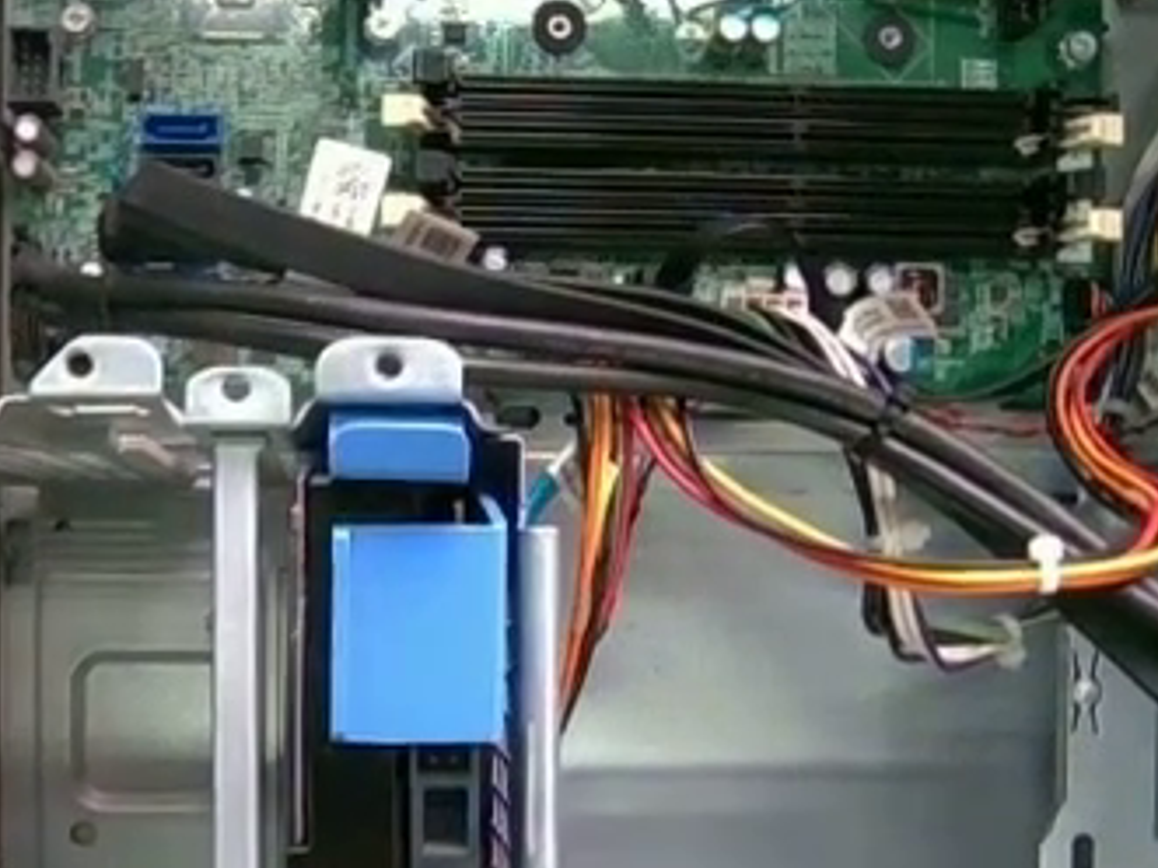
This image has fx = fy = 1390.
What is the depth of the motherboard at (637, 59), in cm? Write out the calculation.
Physical size ≈ 24.2 cm
Opposite edges: (12, 59), (1100, 59)
Apparent size = 1100 - 12 = 1088 px
Distance = focal length × physical size / apparent size = 1390 × 24.2 / 1088 = 30.9 cm
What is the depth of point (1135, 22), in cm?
32.3
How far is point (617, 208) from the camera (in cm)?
29.9
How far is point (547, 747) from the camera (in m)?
0.174
